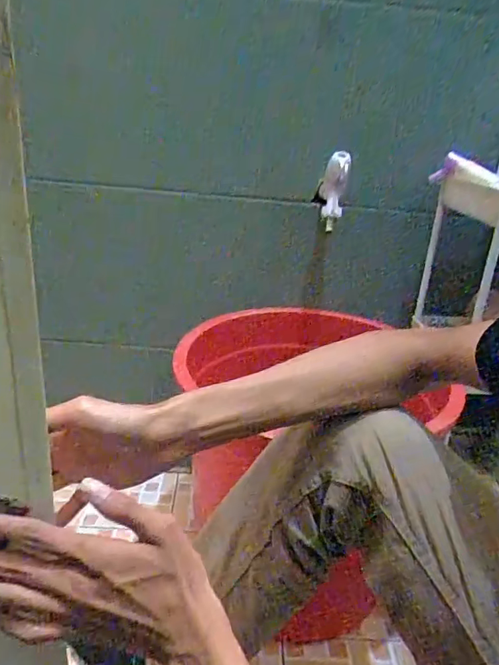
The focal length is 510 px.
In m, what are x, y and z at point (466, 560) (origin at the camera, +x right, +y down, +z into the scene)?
(0.185, 0.194, 0.431)

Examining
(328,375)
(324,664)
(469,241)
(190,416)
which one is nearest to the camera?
(190,416)

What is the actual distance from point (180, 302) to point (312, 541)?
536 mm

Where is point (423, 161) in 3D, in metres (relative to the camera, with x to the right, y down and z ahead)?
(0.275, -0.271, 0.805)

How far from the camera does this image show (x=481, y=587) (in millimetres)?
418

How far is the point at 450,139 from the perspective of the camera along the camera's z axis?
78.7cm

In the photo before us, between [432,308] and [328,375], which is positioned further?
[432,308]

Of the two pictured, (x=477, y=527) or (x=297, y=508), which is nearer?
(x=477, y=527)

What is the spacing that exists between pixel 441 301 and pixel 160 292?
0.511 m

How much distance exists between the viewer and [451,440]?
0.464 metres

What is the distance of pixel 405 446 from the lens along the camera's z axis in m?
0.472

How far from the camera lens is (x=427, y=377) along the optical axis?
1.557 ft

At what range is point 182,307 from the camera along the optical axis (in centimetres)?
94.8

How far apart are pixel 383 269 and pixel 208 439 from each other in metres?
0.627

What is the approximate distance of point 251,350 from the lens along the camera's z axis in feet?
3.088

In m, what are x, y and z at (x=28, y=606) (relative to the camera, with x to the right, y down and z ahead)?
(-0.150, 0.187, 0.346)

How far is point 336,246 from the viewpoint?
2.959 ft

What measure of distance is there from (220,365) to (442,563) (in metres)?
0.551

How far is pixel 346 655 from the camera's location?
2.597 ft

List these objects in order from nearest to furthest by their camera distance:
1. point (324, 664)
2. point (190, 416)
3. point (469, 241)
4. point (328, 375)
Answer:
point (190, 416)
point (328, 375)
point (324, 664)
point (469, 241)

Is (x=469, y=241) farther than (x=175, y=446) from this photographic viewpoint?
Yes

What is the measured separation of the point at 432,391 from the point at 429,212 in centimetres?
49.2

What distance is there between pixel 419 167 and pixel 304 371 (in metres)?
0.509
